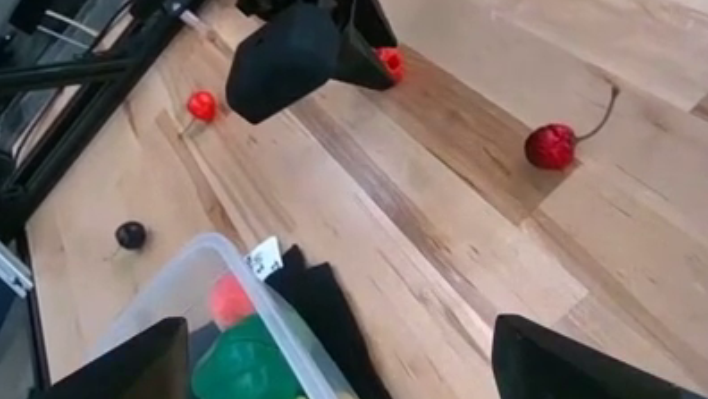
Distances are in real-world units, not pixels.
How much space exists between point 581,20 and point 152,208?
1.144 ft

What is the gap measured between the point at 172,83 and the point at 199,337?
328 mm

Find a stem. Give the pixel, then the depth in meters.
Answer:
(598, 127), 0.297 meters

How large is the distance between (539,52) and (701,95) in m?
0.09

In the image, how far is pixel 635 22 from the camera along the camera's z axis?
1.023 ft

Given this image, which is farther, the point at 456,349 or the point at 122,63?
the point at 122,63

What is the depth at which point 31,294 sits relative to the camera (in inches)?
21.69

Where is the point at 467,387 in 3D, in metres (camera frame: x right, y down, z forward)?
(0.053, 0.088, 0.272)

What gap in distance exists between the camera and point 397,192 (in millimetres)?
347

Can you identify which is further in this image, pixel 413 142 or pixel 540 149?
pixel 413 142

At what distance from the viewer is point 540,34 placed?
0.34 m

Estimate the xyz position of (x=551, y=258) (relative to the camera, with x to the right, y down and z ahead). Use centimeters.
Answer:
(9.1, 2.8, 27.9)

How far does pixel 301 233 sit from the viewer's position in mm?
376

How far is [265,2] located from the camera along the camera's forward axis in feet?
0.98

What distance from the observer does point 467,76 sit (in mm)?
357

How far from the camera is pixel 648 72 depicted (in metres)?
0.30

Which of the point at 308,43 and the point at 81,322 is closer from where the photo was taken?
the point at 308,43

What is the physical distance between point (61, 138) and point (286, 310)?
44.5 centimetres
